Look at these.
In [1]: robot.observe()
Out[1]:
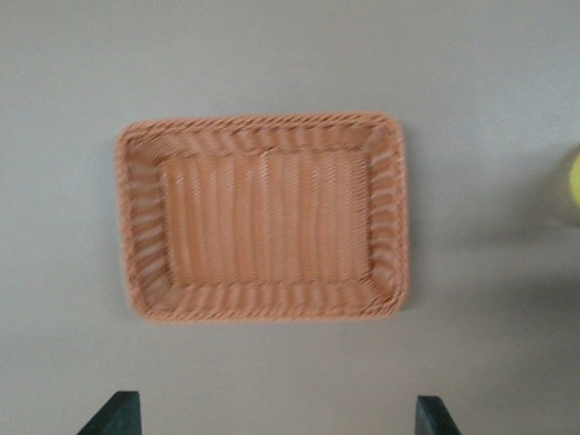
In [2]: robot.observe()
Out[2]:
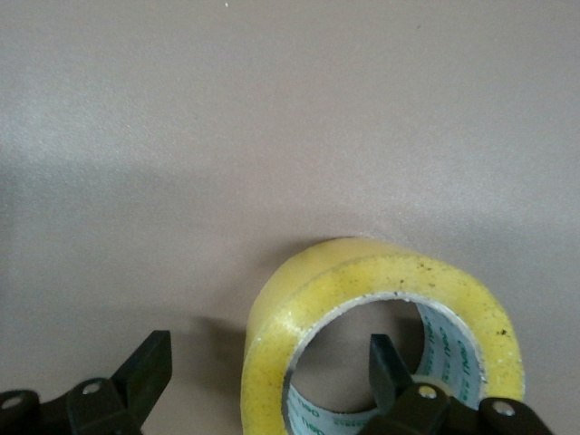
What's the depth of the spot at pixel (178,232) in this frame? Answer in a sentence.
The camera is 6.5in from the spot at pixel (178,232).
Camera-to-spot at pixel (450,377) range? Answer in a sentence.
It's roughly 6.1in from the lens.
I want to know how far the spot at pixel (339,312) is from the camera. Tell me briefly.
About 5.1in.
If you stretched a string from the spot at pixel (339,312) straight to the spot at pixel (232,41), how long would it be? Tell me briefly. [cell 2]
Looks like 5.1in.
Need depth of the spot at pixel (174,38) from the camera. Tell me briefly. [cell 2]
Roughly 6.2in from the viewpoint.
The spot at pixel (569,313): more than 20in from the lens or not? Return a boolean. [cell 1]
true
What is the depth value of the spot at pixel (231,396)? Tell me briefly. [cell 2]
About 6.9in.
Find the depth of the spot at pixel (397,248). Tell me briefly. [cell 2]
Maybe 6.5in.
